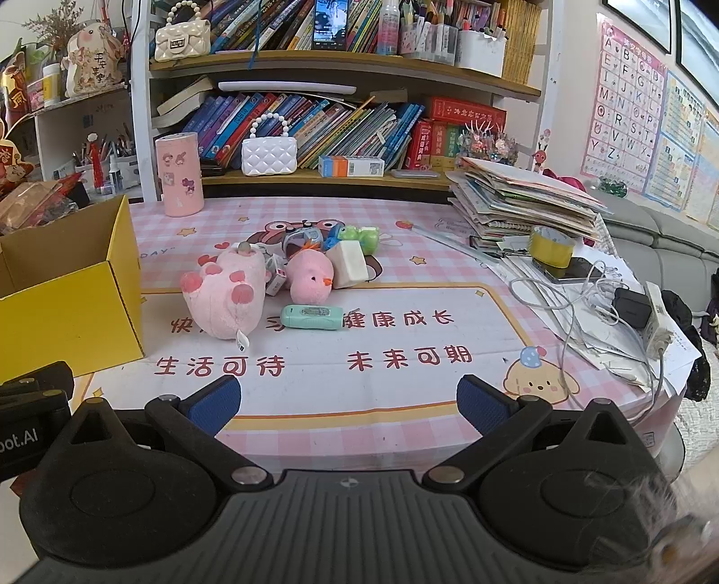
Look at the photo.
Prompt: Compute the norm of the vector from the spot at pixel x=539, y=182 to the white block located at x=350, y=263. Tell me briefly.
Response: Around 42.6 centimeters.

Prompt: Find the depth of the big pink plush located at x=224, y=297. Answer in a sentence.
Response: That's 31.0 centimeters.

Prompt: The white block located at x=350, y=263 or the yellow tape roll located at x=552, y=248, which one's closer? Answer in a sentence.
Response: The white block sits closer.

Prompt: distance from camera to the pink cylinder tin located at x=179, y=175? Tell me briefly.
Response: 56.3 centimeters.

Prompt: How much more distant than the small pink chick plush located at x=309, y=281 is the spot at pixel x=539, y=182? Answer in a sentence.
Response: It's 16.0 centimeters deeper.

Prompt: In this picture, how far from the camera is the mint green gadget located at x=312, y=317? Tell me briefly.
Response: Looks like 36.1 centimeters.

